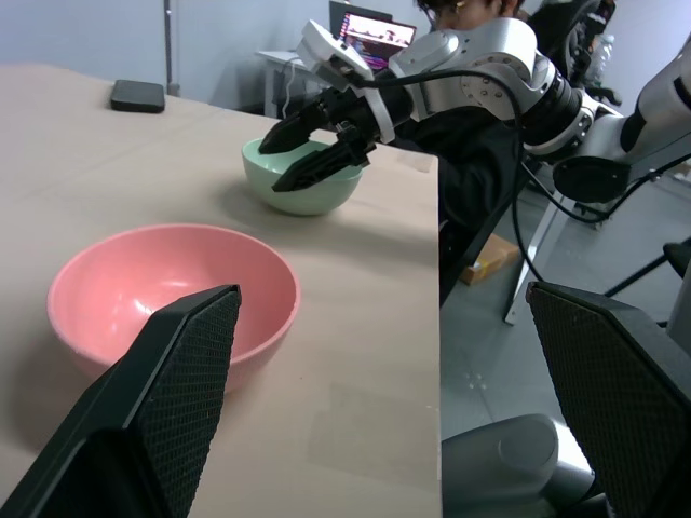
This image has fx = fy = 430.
For the spot at pixel <534, 283> versus the spot at pixel <170, 281>, the deeper object is the spot at pixel <170, 281>.
Of the green bowl at <314, 192> and the spot at pixel <389, 453>, the one sitting further away is the green bowl at <314, 192>.
Measured point to point, the spot at pixel <534, 283> and the spot at pixel <361, 469> are seventeen centimetres apart.
Subtracting the depth of the spot at pixel <607, 167> from that of the spot at pixel <410, 223> gives eleven centimetres.
The green bowl at <314, 192> and the spot at pixel <389, 453> sit about twenty-six centimetres from each other.
